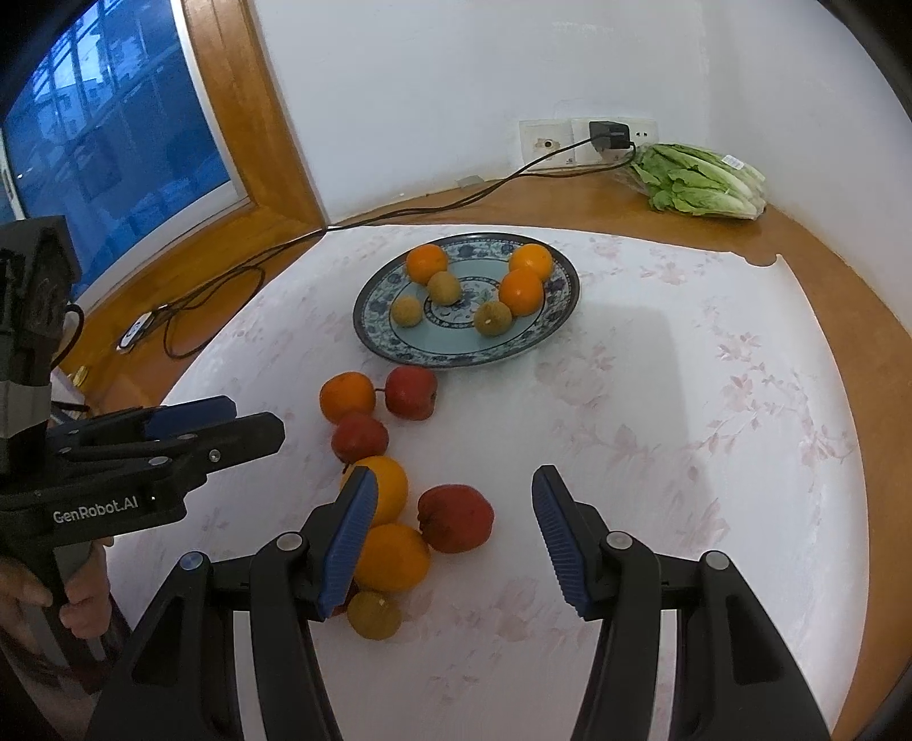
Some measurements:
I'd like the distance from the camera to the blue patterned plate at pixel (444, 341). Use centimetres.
24.7 cm
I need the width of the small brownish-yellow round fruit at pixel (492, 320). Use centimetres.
2.5 cm
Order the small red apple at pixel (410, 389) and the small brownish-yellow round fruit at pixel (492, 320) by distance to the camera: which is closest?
The small red apple
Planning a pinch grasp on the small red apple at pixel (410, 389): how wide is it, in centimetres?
3.0 cm
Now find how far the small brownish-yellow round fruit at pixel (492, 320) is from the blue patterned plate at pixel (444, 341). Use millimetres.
39 mm
